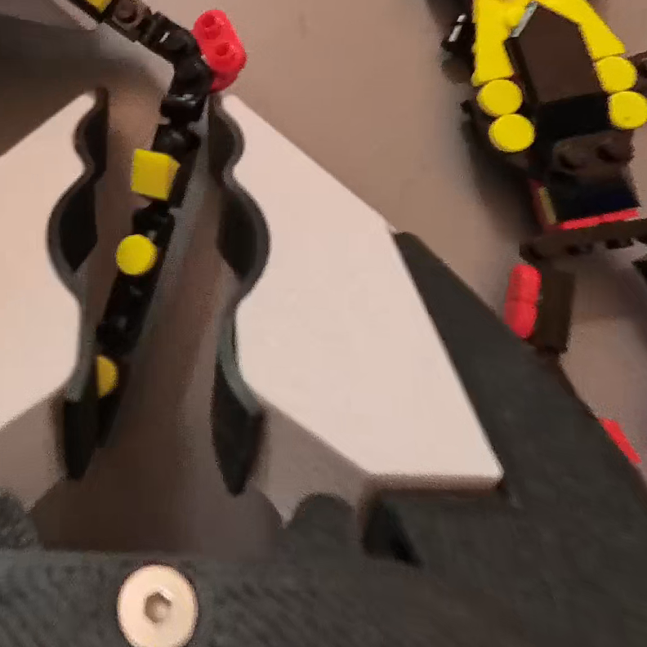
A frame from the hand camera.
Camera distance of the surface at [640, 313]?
17.2 centimetres.
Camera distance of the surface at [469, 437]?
7.7 centimetres.
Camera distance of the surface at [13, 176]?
9.2 centimetres.
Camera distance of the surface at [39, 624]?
5.3 centimetres.
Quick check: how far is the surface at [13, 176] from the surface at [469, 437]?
7.0 centimetres.
